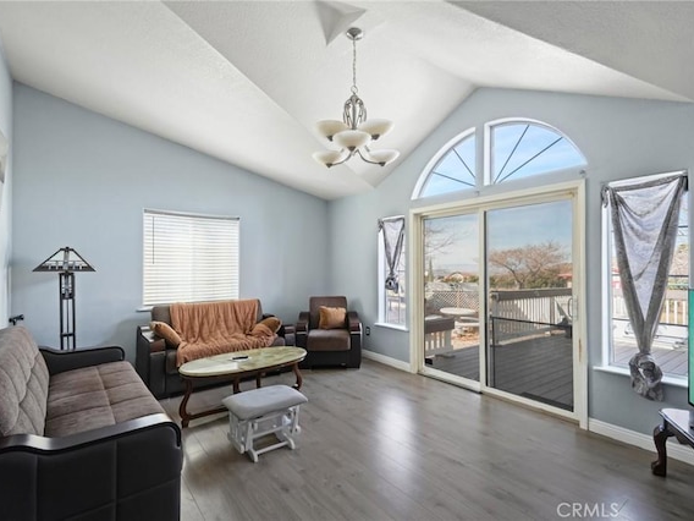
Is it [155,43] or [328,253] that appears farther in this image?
[328,253]

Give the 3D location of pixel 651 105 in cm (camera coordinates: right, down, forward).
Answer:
(227, -115, 259)

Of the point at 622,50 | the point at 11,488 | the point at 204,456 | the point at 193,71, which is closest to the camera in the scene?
the point at 11,488

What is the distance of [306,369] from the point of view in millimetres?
4673

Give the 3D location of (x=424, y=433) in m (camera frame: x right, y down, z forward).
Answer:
(0.64, 1.44, 2.87)

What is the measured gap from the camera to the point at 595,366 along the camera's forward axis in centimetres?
291

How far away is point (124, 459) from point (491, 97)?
4.20 m

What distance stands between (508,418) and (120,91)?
16.4 feet

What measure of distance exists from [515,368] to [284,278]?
3575 millimetres

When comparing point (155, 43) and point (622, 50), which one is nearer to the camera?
point (622, 50)

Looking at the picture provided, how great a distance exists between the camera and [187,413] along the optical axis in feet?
10.0

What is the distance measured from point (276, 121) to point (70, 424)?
3.08 m

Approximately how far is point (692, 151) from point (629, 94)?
594 millimetres

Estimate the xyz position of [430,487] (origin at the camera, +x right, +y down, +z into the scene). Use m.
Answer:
(0.52, 1.42, 2.16)

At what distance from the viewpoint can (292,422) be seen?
2765 mm

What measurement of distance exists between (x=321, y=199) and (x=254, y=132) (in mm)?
2233

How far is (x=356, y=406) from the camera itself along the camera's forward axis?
3437 millimetres

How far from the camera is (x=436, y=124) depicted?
419cm

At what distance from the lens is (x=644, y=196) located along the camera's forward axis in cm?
260

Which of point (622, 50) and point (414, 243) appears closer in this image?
point (622, 50)

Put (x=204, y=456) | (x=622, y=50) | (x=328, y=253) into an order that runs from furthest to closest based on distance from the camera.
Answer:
(x=328, y=253)
(x=204, y=456)
(x=622, y=50)

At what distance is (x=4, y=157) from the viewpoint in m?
2.60

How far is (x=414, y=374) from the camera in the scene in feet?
14.7
